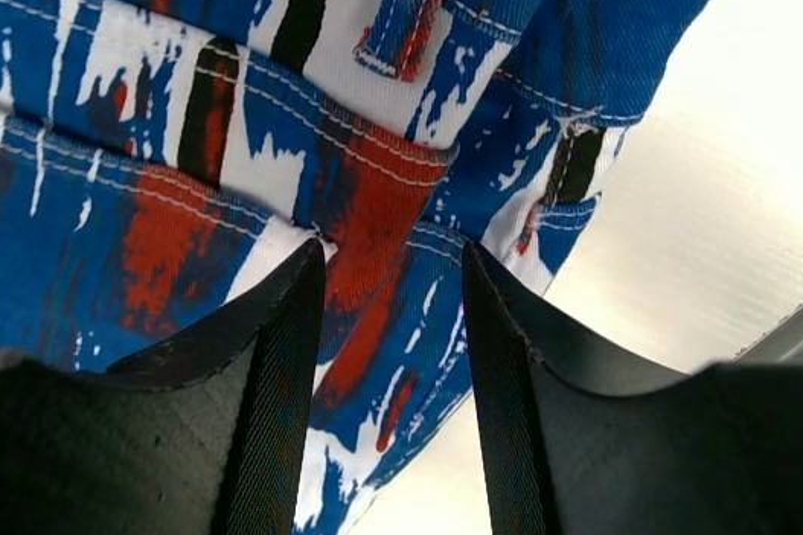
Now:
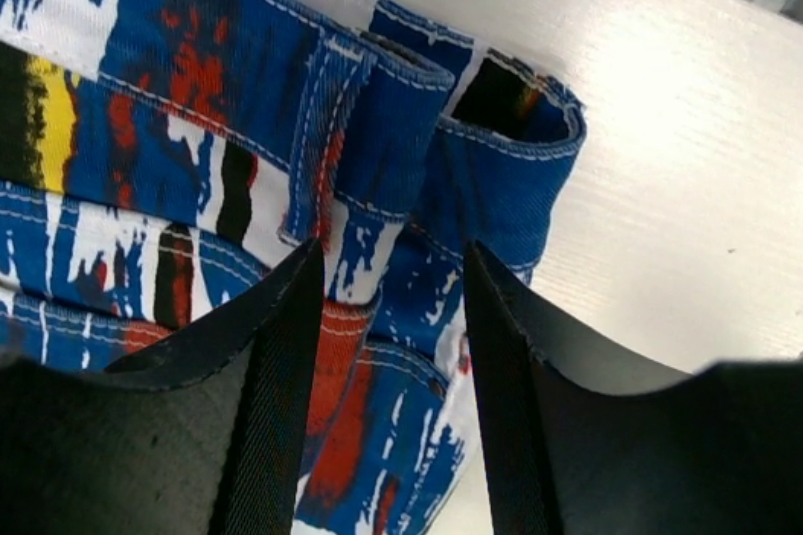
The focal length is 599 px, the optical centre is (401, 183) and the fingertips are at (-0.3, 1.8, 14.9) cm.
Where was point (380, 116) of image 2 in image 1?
out of view
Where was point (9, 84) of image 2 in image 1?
out of view
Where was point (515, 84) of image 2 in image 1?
out of view
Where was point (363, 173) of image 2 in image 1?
out of view
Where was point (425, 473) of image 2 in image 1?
[450, 369]
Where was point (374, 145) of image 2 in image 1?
out of view
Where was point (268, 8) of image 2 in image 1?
out of view
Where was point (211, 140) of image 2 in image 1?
out of view
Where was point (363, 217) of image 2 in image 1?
[471, 30]
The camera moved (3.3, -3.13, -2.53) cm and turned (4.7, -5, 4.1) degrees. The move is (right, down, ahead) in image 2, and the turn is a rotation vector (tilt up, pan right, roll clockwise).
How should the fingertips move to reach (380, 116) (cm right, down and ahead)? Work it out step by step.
In image 1: out of view, so can't triangulate
Depth by eye ≈ 13.6 cm
Right of the camera = (x − centre x) × depth ÷ focal length = (380 − 401) × 13.6 ÷ 599 = -0.5 cm
Down from the camera = (y − centre y) × depth ÷ focal length = (116 − 183) × 13.6 ÷ 599 = -1.5 cm
From the fingertips = (right, down, depth) − fingertips = (-0.5, -1.5, 13.6) − (-0.3, 1.8, 14.9) = (-0.2, -3.3, -1.3) cm
Between the fingers? no
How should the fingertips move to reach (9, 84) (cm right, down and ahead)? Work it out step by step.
In image 1: out of view, so can't triangulate
Depth by eye ≈ 15.0 cm
Right of the camera = (x − centre x) × depth ÷ focal length = (9 − 401) × 15.0 ÷ 599 = -9.8 cm
Down from the camera = (y − centre y) × depth ÷ focal length = (84 − 183) × 15.0 ÷ 599 = -2.5 cm
From the fingertips = (right, down, depth) − fingertips = (-9.8, -2.5, 15.0) − (-0.3, 1.8, 14.9) = (-9.5, -4.3, 0.1) cm
Between the fingers? no
